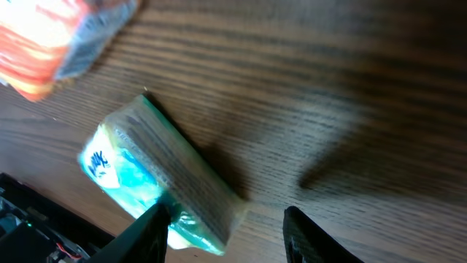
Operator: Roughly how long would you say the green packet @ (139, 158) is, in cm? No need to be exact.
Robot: ~7 centimetres
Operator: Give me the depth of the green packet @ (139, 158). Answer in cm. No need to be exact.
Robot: ~9 centimetres
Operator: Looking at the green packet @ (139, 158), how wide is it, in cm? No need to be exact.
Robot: ~4 centimetres
